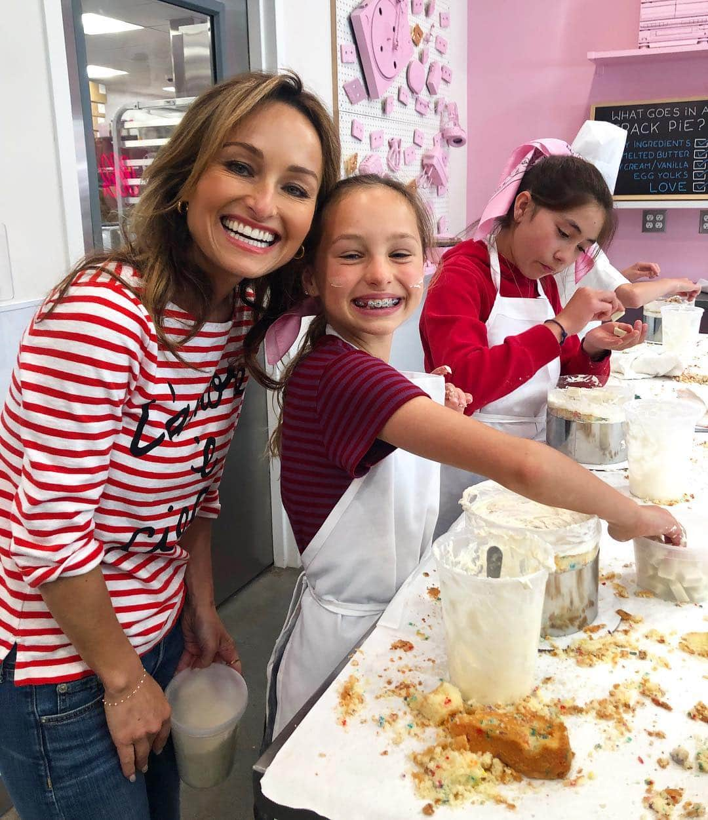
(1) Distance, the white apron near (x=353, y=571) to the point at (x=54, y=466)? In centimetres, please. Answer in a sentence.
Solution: distance from the white apron near (x=353, y=571) to the point at (x=54, y=466) is roughly 39.7 cm
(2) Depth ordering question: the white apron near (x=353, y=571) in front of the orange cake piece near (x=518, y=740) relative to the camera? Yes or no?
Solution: No
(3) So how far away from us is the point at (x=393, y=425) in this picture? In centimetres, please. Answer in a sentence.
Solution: The picture puts the point at (x=393, y=425) at a depth of 111.8 cm.
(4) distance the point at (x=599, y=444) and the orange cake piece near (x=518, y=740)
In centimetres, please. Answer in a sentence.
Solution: The point at (x=599, y=444) and the orange cake piece near (x=518, y=740) are 76.1 cm apart.
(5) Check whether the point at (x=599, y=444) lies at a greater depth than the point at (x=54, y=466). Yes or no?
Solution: Yes
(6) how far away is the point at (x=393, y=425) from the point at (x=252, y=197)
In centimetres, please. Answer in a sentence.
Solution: As the crow flies, the point at (x=252, y=197) to the point at (x=393, y=425) is 29.0 cm.
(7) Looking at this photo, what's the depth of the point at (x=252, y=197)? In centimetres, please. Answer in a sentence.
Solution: From where the picture was taken, the point at (x=252, y=197) is about 114.5 cm away.
